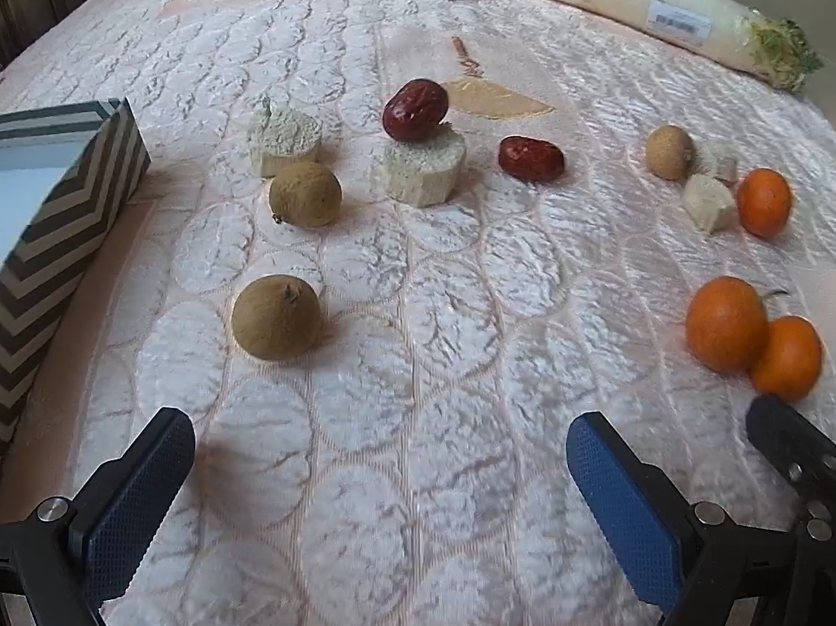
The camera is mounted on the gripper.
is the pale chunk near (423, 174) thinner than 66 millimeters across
yes

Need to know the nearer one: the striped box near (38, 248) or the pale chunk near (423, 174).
striped box

